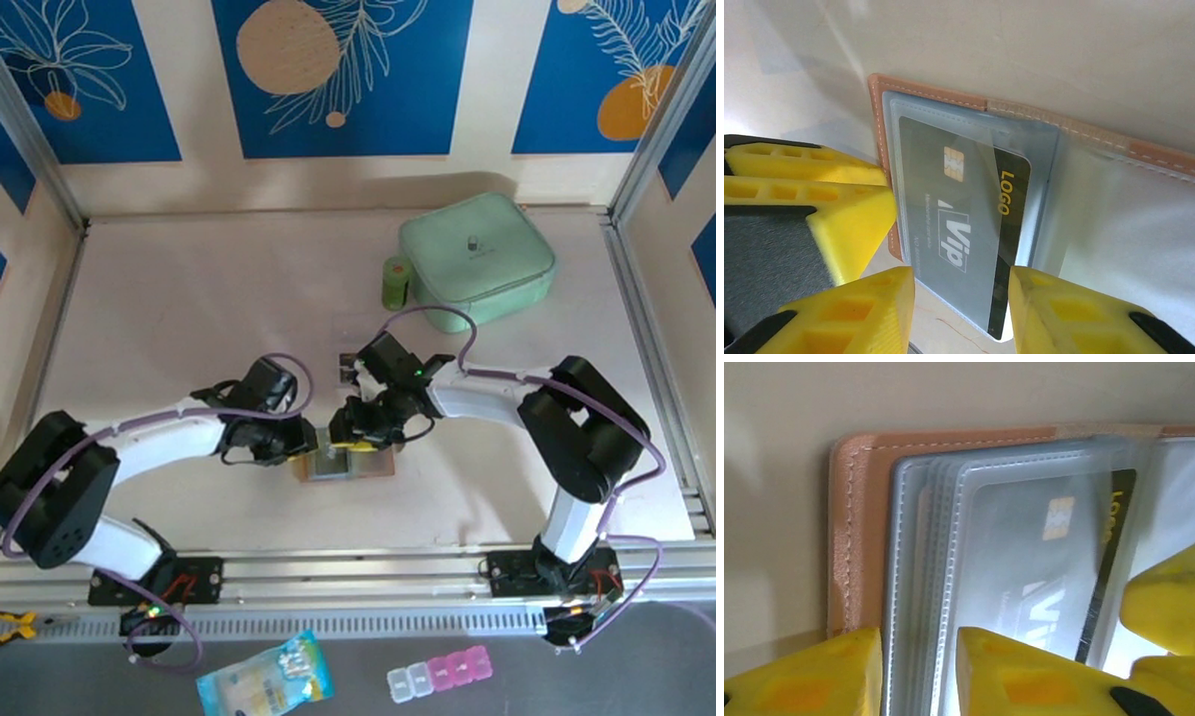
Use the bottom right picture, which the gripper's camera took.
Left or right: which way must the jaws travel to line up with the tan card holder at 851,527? Left
